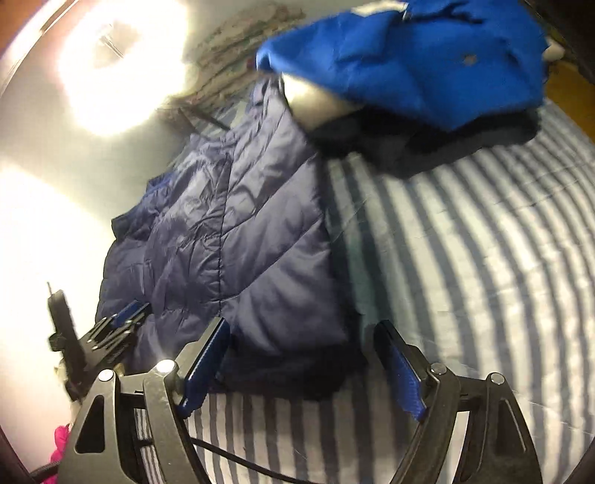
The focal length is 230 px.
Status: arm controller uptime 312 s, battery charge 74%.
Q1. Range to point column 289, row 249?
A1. roughly 13.6 centimeters

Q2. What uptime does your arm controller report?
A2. 312 s

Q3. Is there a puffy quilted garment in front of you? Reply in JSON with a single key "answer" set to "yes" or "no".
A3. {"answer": "yes"}

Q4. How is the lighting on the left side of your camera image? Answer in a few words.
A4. Very bright and overexposed.

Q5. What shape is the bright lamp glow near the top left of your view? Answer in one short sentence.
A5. The lamp's glow is roughly round.

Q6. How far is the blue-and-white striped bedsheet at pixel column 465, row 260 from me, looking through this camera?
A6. roughly 11.3 centimeters

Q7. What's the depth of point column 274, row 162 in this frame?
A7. roughly 17.2 centimeters

